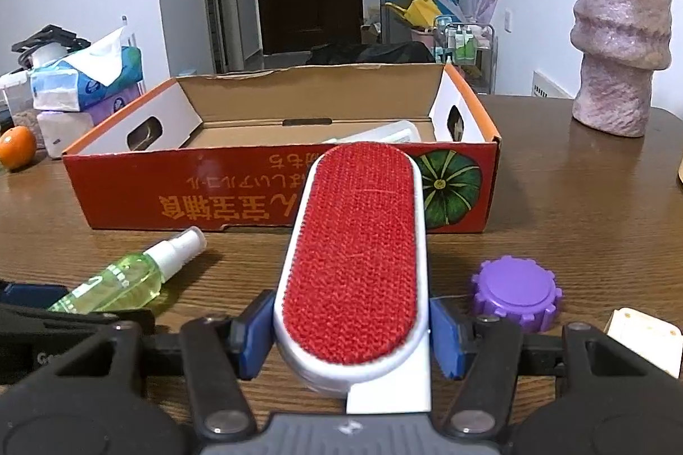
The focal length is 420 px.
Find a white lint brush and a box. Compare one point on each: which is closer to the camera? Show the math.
White lint brush: pixel (357, 250), depth ≈ 14.0 cm
Box: pixel (239, 200), depth ≈ 28.0 cm
Comparison: 14.0 < 28.0
Closer: white lint brush
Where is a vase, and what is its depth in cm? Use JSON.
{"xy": [621, 42], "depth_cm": 37.5}
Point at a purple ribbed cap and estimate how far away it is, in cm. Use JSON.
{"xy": [517, 292], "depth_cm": 20.9}
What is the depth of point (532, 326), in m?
0.197
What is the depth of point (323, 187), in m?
0.167
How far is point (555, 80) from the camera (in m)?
1.196
